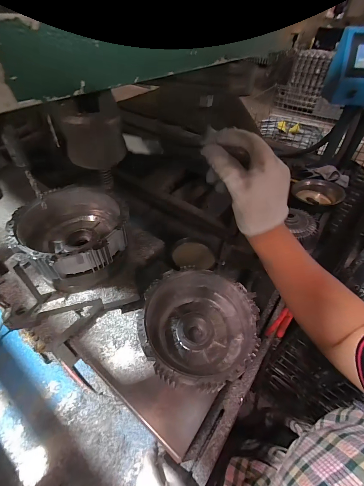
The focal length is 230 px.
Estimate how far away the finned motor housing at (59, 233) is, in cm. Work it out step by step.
Opposite edges: (7, 239), (127, 239)
True span ~ 23.1 cm
Span in the image = 127 - 7 = 120 px
Depth = focal length * true span / span in the image = 230 * 23.1 / 120 = 44.3 cm
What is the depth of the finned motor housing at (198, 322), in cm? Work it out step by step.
Opposite edges: (198, 270), (198, 388)
True span ~ 21.1 cm
Span in the image = 388 - 270 = 118 px
Depth = focal length * true span / span in the image = 230 * 21.1 / 118 = 41.1 cm
